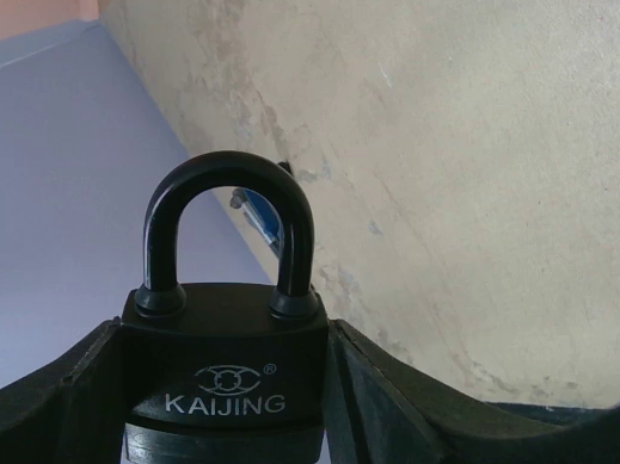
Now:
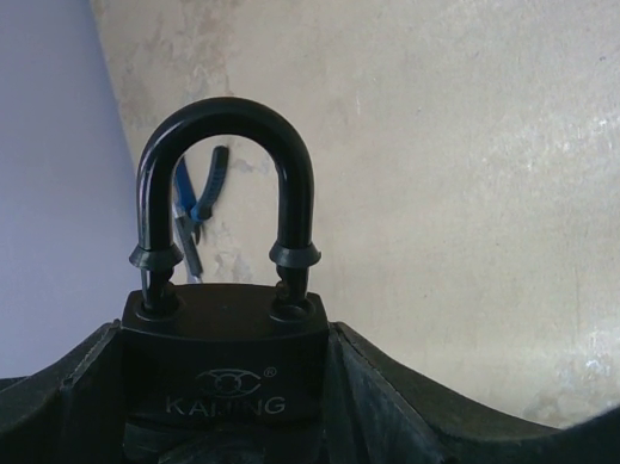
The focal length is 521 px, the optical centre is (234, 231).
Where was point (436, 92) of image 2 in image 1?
[461, 34]
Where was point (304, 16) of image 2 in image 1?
[298, 5]
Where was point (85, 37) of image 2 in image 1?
[139, 98]
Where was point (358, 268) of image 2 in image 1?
[458, 254]
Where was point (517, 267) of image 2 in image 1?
out of view
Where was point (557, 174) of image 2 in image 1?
out of view
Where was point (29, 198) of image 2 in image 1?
[136, 267]
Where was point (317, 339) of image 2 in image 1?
on the gripper
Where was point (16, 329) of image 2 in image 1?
hidden
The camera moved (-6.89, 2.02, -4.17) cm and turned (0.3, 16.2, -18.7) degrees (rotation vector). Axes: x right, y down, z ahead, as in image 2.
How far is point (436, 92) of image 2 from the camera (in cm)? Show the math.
Match in image 1: (461, 34)
Lens distortion: small
Corrected for the turn = (461, 34) rotated by (-0.3, -16.2, 18.7) degrees = (348, 107)
Parallax in x = 348 - 436 = -88 px
Pixels from centre = 348 - 234 = 114 px
Depth = (focal length * move right - pixels from centre * move ahead) / parallax = (521 * (-6.89) - 114 * (-4.17)) / (-88) = (-3589.69 - (-475.38)) / (-88) = -3114.31 / (-88) = 35.4 cm
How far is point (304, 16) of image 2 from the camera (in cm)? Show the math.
Match in image 1: (298, 5)
Lens distortion: small
Corrected for the turn = (298, 5) rotated by (-0.3, -16.2, 18.7) degrees = (220, 20)
Parallax in x = 220 - 304 = -84 px
Pixels from centre = 220 - 234 = -14 px
Depth = (focal length * move right - pixels from centre * move ahead) / parallax = (521 * (-6.89) - (-14) * (-4.17)) / (-84) = (-3589.69 - 58.38) / (-84) = -3648.07 / (-84) = 43.4 cm
